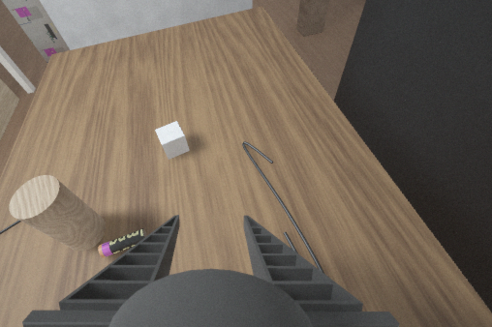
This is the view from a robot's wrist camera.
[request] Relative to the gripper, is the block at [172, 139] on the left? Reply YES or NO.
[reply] YES
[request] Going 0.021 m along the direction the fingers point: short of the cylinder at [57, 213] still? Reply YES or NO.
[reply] YES
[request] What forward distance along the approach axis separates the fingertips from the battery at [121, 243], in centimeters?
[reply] That'd be 7.2 cm.
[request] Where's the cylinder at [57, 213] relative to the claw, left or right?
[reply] I'd say left.
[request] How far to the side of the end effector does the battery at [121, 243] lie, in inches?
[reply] About 3.8 in to the left.
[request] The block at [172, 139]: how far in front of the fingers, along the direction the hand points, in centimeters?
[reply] Still 15.4 cm.
